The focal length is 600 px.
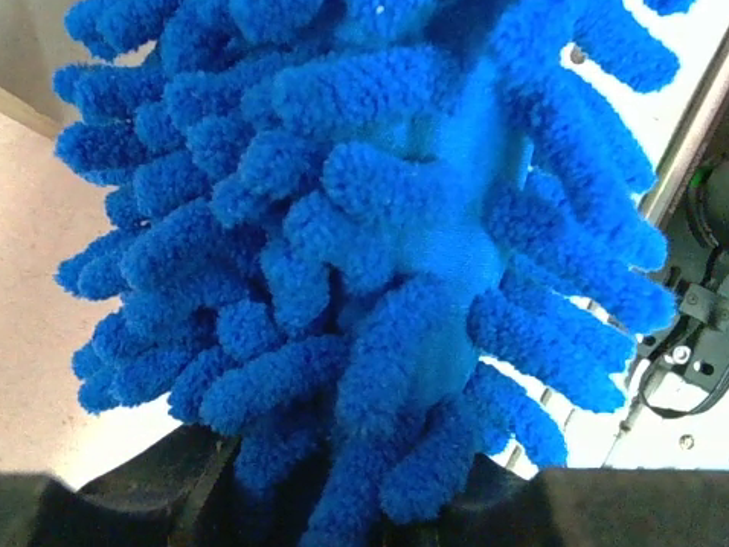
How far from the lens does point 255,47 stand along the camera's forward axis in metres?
0.084

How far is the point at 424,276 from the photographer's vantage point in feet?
0.263

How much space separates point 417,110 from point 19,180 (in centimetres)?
33.8

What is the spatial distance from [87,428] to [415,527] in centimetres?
31.7

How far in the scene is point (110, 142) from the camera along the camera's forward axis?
9.4cm

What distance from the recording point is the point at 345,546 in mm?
76

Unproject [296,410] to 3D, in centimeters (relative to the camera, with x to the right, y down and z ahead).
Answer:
(-1.0, 2.0, 8.6)

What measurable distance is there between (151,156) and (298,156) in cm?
3.2

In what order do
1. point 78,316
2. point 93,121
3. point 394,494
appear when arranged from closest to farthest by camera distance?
point 394,494 → point 93,121 → point 78,316

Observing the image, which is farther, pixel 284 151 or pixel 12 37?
pixel 12 37

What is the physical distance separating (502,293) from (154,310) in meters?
0.053

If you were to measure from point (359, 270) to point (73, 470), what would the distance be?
0.324 meters

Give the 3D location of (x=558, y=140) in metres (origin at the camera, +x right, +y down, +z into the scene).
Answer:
(0.025, -0.017, 0.079)

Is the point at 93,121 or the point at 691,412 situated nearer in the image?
the point at 93,121

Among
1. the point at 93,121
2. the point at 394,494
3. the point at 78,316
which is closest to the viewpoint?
the point at 394,494

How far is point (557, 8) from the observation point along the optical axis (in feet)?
0.244

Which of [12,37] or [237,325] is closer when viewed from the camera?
[237,325]

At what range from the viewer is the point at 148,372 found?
0.303 ft

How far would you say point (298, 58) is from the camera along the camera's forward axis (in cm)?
8.1

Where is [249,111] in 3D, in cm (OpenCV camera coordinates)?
(-1.5, -2.1, 7.9)

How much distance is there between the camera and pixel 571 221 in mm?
83

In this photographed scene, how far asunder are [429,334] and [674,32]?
0.351 metres

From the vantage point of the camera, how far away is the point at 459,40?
7.6 centimetres
